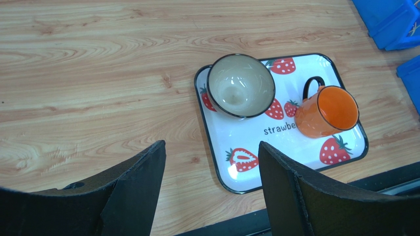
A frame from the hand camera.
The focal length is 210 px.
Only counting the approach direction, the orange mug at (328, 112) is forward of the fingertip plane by 22.2 cm.
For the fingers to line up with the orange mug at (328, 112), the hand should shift 24.4 cm right.
